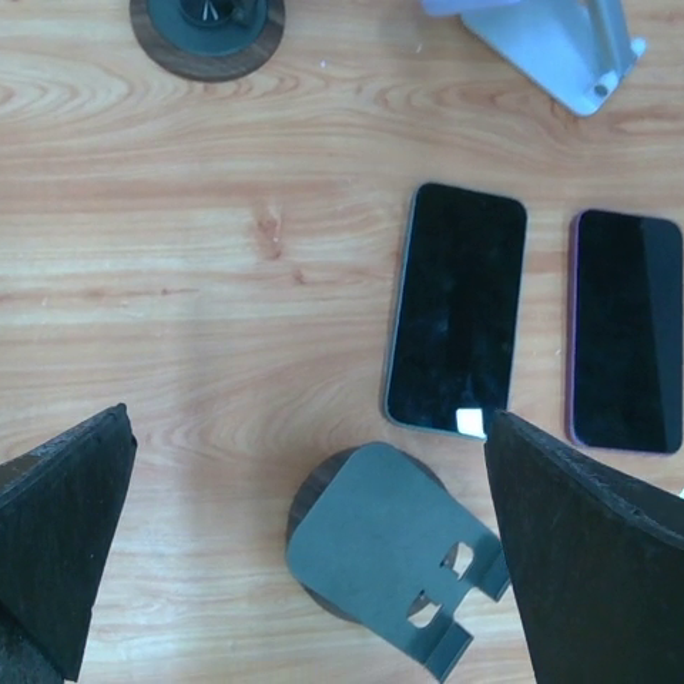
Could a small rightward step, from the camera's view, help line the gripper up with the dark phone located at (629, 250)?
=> yes
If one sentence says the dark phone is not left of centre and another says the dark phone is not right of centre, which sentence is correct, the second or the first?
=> the first
